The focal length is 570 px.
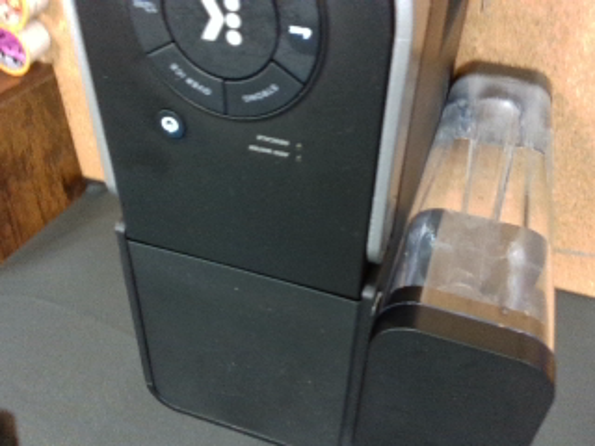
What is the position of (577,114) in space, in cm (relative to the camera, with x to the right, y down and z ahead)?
(22.0, -8.8, 46.6)

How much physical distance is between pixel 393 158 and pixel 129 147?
10.5cm

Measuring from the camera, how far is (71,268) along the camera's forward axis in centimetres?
56.7

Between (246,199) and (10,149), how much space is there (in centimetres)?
45.9

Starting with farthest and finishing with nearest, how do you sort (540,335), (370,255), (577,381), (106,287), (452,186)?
(106,287) → (577,381) → (452,186) → (540,335) → (370,255)

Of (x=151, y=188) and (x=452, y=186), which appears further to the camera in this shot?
(x=452, y=186)

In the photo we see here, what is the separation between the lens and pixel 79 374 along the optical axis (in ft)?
1.52

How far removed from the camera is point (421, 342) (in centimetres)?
23.8

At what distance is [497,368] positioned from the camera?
23.2cm

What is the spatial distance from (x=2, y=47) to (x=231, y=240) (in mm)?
460

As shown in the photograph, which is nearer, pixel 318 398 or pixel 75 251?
pixel 318 398

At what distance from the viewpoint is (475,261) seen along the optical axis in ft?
0.90

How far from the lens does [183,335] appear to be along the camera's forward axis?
0.29 m

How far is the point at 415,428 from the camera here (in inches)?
10.62

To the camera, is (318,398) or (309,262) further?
(318,398)

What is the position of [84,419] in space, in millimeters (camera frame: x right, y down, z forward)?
(-168, 149, 433)

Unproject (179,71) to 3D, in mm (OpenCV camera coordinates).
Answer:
(-44, -51, 195)

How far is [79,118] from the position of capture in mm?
644

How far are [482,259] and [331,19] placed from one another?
155 mm

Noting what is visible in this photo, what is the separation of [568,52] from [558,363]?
10.21 inches

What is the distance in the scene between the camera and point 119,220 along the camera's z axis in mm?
254

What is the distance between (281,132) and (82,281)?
16.47 inches

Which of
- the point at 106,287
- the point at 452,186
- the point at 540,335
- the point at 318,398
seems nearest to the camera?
the point at 540,335
